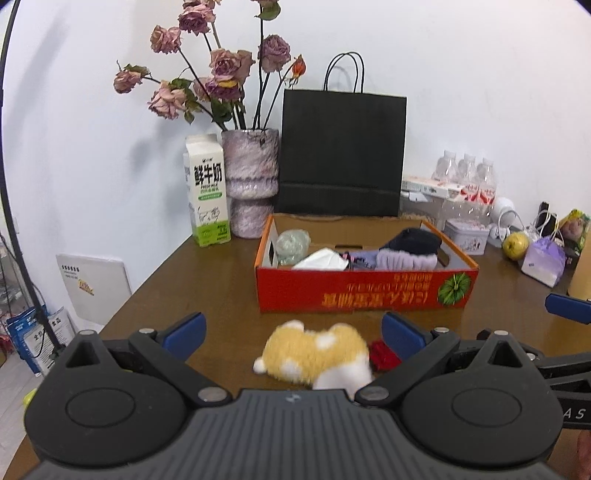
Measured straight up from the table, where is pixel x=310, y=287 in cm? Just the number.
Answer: 4.7
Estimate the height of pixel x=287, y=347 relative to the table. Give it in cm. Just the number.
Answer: 5.4
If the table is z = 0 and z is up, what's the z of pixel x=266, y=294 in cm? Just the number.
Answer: 3.4
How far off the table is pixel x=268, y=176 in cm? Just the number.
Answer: 14.1
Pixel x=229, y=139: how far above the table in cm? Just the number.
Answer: 22.3
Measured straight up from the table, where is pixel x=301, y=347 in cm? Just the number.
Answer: 5.5
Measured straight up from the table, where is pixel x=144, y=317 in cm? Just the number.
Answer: 0.0
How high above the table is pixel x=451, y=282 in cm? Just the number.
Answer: 5.1
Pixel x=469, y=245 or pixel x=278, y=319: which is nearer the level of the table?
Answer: pixel x=278, y=319
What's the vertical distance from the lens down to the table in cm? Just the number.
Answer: 24.0
